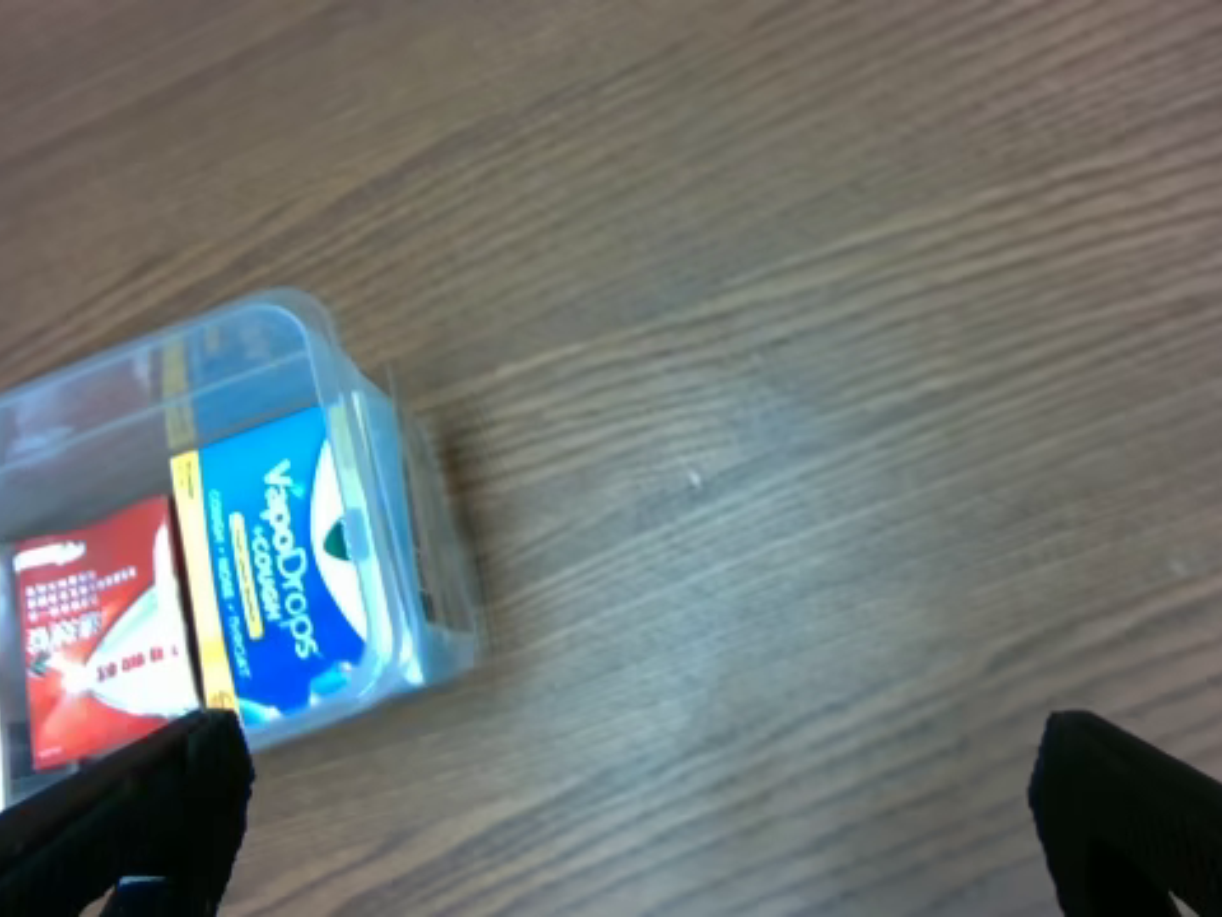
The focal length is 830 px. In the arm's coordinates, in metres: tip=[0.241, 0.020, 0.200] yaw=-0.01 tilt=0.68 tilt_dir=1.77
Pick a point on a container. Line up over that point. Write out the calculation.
Container: at (34, 462)
Where the gripper would land: (728, 685)
Error right in the image ≈ -0.255 m
Error up in the image ≈ 0.078 m
Image right, in the arm's axes = (cos(yaw), sin(yaw)) = (cos(-0.01), sin(-0.01)) = (1.000, -0.010)
Image up, in the arm's axes = (-sin(yaw), cos(yaw)) = (0.010, 1.000)
Move = error right * image right + error up * image up = -0.255 * (1.000, -0.010) + 0.078 * (0.010, 1.000) = (-0.254, 0.081) m
Goal = tip + move = (0.241, 0.020) + (-0.254, 0.081) = (-0.013, 0.101) m
Length of the move = sqrt((-0.254)^2 + 0.081^2) = 0.267 m
Already lined up (within 0.02 m)? 0.267 >= 0.02, so no
